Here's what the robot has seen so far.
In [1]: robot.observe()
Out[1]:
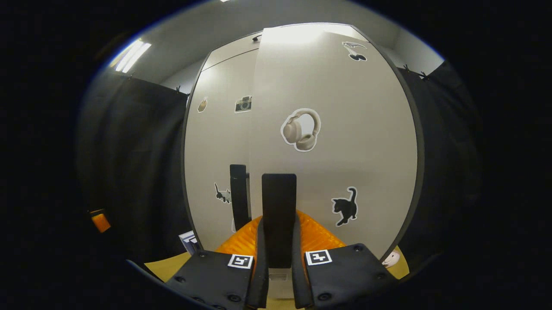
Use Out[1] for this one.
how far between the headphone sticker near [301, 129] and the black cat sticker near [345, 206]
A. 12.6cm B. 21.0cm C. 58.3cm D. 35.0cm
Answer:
A. 12.6cm
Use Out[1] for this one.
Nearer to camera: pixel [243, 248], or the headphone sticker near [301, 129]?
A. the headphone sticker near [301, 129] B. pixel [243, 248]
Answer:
B. pixel [243, 248]
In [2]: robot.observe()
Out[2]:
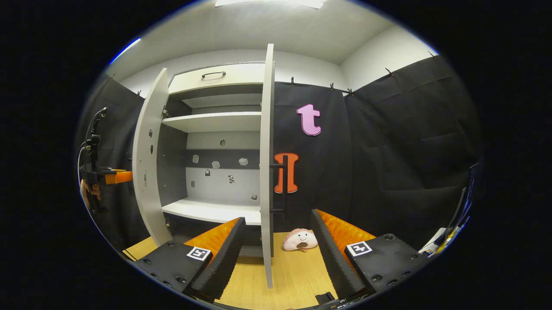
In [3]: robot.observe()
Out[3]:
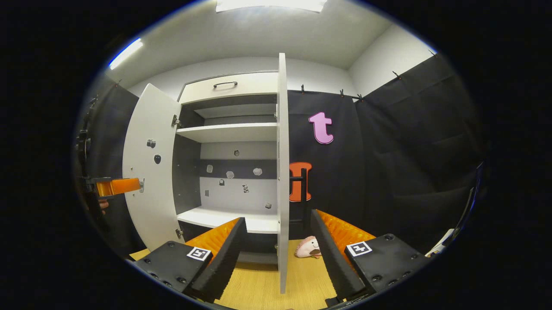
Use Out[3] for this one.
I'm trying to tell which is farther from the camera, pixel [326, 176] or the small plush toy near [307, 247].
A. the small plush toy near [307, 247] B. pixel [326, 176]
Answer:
B. pixel [326, 176]
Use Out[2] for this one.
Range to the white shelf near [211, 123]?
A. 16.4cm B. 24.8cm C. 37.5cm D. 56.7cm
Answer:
D. 56.7cm
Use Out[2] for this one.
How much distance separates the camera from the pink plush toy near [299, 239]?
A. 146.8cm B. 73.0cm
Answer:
B. 73.0cm
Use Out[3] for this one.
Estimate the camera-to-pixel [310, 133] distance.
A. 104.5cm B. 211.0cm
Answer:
A. 104.5cm
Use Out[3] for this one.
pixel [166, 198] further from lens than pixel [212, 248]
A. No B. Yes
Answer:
B. Yes
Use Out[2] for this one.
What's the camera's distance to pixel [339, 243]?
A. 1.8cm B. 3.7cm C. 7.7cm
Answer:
C. 7.7cm
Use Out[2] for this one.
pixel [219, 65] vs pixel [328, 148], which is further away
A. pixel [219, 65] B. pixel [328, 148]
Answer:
B. pixel [328, 148]
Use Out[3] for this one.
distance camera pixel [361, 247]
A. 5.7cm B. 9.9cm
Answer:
A. 5.7cm
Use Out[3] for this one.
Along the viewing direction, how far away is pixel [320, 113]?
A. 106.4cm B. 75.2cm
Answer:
A. 106.4cm
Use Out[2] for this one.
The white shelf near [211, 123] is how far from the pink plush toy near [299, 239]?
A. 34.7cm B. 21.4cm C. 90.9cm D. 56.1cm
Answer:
C. 90.9cm
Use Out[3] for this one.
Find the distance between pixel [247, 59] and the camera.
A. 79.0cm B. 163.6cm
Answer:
B. 163.6cm
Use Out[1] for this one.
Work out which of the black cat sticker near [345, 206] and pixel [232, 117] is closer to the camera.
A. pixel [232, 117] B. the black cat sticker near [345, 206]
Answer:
B. the black cat sticker near [345, 206]
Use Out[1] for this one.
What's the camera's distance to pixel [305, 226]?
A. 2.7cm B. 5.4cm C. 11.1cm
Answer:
C. 11.1cm
